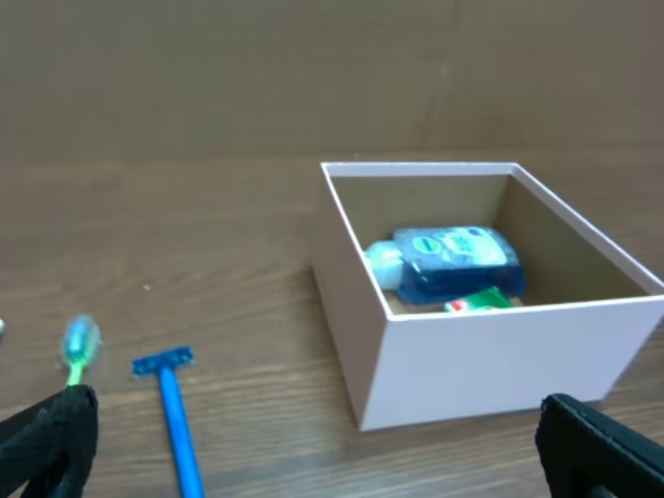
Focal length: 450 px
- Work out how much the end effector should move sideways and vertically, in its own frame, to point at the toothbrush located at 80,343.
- Left 0.166m / down 0.119m.
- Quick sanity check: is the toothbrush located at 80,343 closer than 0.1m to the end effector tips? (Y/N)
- N.
